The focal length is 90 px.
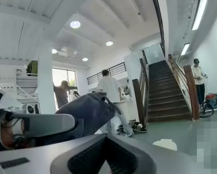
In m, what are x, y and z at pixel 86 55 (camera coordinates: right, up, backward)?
(-2.018, 2.975, -7.760)

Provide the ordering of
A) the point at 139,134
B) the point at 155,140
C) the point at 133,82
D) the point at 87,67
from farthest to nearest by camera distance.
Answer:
the point at 87,67, the point at 133,82, the point at 139,134, the point at 155,140

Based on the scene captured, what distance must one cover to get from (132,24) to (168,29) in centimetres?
510.5

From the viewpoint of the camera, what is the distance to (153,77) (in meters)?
4.085

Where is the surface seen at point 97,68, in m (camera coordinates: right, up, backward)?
(-1.071, 1.843, -8.451)

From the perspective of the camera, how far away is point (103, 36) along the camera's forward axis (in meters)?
6.368

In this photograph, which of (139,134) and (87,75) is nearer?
(139,134)

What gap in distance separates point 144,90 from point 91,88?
21.533ft

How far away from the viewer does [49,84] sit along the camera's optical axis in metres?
1.502

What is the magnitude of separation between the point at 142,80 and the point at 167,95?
111.0 cm

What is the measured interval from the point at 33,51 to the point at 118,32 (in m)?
6.456

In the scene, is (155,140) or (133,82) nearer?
(155,140)

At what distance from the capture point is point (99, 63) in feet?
27.171

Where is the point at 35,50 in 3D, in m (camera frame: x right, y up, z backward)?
(-1.662, 0.857, -1.579)

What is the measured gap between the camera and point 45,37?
152.2 centimetres

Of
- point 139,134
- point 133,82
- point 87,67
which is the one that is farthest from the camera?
point 87,67

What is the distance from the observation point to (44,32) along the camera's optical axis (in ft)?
4.661

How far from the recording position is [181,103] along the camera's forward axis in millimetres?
2064

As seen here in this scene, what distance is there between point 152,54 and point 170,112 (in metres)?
6.858

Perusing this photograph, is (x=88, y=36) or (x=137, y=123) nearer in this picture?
(x=137, y=123)

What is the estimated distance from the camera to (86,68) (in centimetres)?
893.0

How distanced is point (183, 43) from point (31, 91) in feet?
19.398

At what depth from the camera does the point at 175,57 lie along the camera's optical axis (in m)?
3.824
